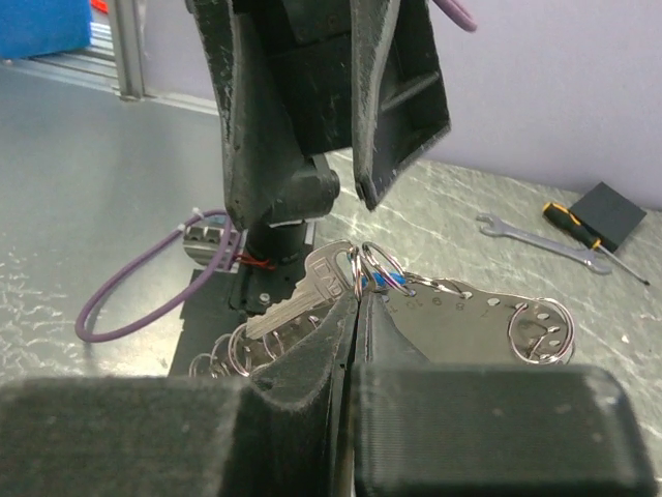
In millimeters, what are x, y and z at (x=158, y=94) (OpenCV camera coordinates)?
(-261, -236, 716)

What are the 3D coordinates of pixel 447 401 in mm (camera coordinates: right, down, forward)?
(8, 11, 32)

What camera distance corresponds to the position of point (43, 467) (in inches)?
1.27

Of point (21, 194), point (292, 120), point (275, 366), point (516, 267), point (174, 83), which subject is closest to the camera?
point (275, 366)

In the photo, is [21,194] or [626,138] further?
[626,138]

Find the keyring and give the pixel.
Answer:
(452, 322)

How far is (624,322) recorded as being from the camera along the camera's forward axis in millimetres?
588

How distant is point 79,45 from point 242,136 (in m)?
0.745

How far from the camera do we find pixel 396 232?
622 mm

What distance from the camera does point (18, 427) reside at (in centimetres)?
3.4

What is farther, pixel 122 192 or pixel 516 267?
pixel 516 267

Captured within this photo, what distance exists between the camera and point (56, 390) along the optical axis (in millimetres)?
36

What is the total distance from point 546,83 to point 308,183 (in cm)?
47.5

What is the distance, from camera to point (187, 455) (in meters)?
0.031

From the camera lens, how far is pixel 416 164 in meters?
0.744

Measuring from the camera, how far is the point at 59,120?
63.5 centimetres

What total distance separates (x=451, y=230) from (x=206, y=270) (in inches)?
13.62

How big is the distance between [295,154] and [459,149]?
2.031ft
